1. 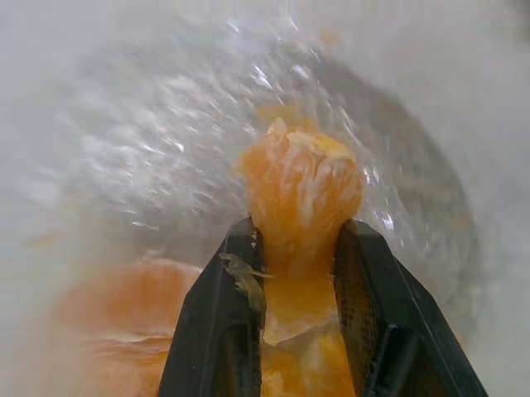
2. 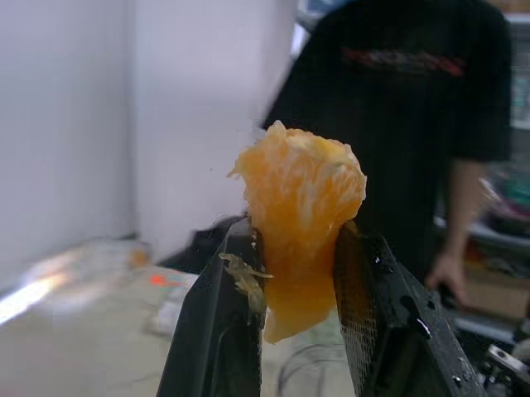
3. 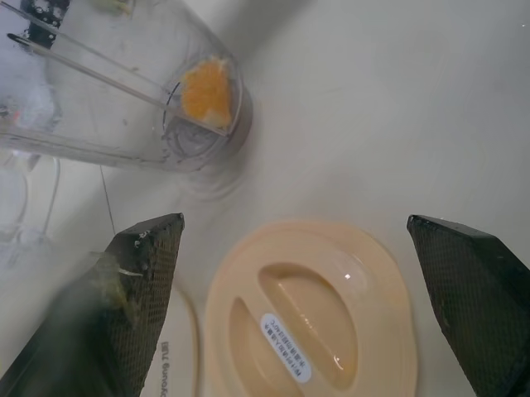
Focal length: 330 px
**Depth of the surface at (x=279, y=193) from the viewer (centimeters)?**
Around 21.5 cm.

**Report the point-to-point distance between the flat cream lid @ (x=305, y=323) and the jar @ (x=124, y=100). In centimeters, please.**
Around 14.3 cm.

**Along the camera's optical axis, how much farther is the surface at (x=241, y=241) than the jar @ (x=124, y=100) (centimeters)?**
Around 5.5 cm.

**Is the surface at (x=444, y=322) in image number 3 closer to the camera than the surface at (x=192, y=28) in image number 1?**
Yes.

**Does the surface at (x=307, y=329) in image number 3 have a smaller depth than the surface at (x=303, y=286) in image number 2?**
No.

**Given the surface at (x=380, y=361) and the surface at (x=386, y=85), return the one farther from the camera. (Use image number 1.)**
The surface at (x=386, y=85).

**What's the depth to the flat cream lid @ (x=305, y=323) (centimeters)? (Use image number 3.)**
Around 17.0 cm.

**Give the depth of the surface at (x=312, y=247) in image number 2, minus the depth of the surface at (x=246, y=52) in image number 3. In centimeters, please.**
-17.3 cm.

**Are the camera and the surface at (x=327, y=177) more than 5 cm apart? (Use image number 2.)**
Yes.

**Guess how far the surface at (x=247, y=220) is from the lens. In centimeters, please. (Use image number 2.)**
Around 8.7 cm.

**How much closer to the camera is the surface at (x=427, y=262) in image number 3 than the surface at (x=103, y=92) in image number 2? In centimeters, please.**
79.6 cm.

